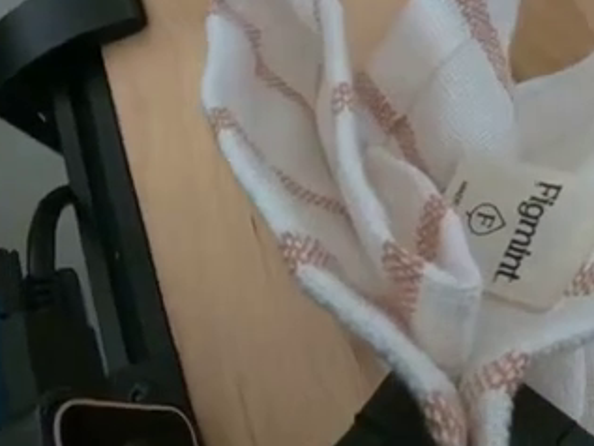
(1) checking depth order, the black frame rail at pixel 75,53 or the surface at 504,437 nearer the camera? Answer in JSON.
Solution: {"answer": "surface at 504,437"}
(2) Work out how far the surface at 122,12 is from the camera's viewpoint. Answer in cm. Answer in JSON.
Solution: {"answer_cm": 20.8}
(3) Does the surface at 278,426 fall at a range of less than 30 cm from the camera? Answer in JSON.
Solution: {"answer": true}
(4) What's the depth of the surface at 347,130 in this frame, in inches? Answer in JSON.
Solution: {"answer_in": 5.0}
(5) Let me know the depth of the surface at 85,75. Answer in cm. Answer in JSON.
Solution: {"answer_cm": 21.2}
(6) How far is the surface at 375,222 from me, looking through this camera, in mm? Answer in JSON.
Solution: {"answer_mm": 111}
